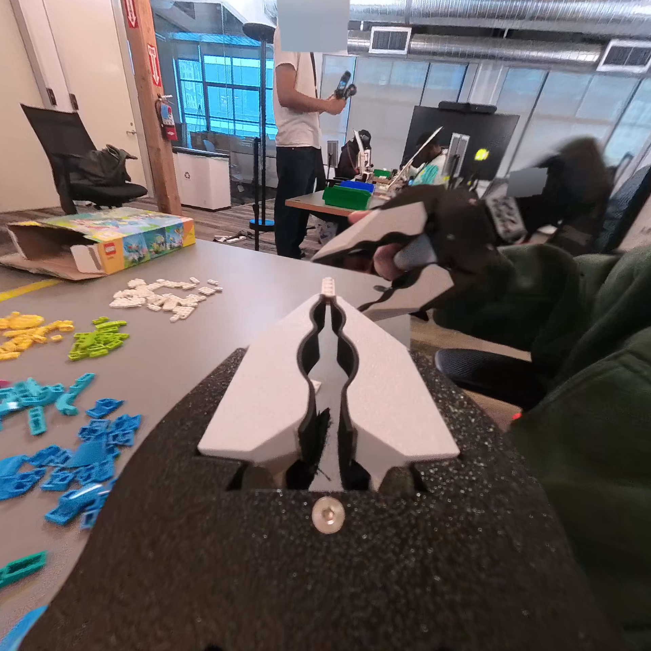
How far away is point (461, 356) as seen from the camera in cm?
39.2

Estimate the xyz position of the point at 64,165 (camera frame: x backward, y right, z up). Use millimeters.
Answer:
(-2219, -2120, 1299)

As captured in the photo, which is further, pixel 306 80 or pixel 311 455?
pixel 306 80

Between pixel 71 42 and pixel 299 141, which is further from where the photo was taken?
pixel 71 42

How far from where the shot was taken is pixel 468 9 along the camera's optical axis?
358.9 cm

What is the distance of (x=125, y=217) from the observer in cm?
61.6

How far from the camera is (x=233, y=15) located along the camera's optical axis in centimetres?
369.3

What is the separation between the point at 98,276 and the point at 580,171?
2.107 feet

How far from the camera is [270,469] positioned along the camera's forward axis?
0.222 feet

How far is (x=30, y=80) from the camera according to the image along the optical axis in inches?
114.72

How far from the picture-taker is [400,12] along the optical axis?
12.515 feet

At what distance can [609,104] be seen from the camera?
4.438m

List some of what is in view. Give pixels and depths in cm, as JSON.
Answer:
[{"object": "opened lego box", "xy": [116, 239], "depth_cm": 49.6}, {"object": "black office chair", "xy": [56, 136], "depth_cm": 228.5}, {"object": "small white studded plate", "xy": [328, 286], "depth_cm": 16.1}, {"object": "white shirt", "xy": [297, 130], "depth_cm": 177.6}, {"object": "grey table", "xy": [246, 281], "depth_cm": 54.8}]

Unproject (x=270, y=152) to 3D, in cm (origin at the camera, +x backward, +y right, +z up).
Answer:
(-470.1, -95.4, 297.9)

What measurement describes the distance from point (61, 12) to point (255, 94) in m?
2.449

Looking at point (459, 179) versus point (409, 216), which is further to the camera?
point (459, 179)

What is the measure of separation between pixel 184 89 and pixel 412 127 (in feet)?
12.627

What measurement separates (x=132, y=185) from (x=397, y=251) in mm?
3315
